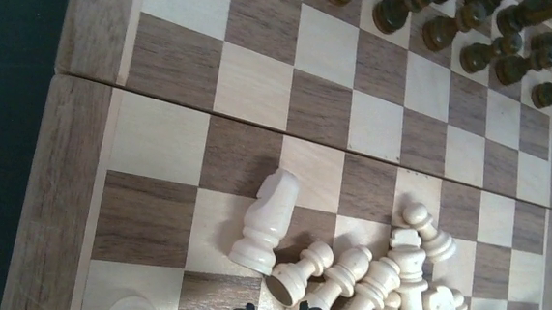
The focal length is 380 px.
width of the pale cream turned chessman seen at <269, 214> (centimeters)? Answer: 1.5 centimeters
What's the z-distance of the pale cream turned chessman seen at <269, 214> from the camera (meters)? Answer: 0.133 meters
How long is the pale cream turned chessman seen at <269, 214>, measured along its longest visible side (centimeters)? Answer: 3.7 centimeters
